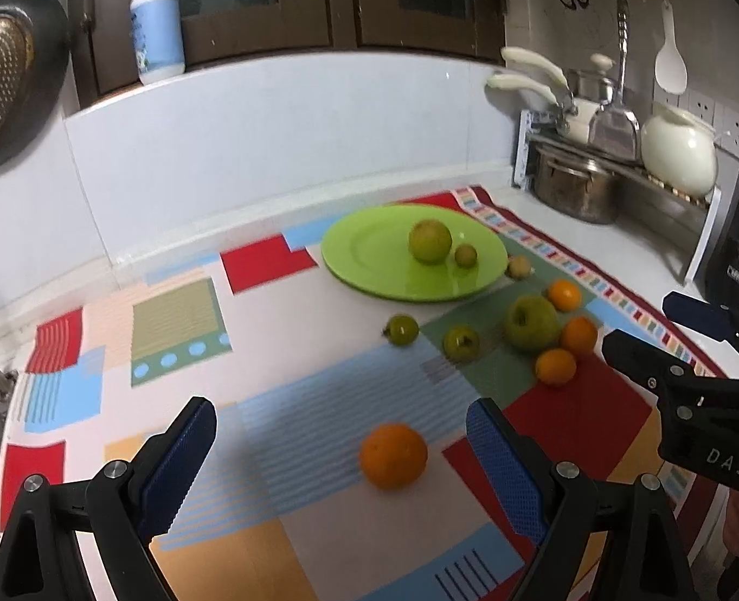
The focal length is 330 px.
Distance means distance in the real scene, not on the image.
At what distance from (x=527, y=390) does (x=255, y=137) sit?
0.399m

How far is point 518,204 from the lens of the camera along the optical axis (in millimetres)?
549

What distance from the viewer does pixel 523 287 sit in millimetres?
349

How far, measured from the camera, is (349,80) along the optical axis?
14.69 inches

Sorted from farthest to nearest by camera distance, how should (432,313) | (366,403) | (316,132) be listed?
1. (316,132)
2. (432,313)
3. (366,403)

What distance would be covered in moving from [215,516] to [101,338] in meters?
0.261

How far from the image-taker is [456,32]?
1.494ft

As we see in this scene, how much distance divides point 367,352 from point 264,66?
346 mm

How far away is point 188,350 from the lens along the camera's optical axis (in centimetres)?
28.0

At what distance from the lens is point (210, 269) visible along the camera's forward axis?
1.235ft

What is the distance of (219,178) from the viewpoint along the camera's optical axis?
0.362 metres

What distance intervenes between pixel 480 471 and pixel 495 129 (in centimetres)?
58.2

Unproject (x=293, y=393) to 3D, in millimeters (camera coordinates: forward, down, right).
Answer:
(245, 72, -58)

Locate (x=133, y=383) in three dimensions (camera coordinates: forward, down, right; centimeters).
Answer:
(24.3, 7.6, -21.5)

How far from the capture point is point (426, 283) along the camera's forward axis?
0.347 meters

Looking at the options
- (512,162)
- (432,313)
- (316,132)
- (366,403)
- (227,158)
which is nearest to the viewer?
(366,403)

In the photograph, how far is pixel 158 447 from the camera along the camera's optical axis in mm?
72

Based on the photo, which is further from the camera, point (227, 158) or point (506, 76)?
point (506, 76)

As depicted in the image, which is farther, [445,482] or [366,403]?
[366,403]

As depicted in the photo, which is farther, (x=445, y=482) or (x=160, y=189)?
(x=160, y=189)

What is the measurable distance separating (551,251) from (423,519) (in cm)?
38.8

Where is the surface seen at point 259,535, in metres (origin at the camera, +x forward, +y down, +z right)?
(0.156, 0.142, -0.063)

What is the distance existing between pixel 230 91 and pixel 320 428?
1.210ft
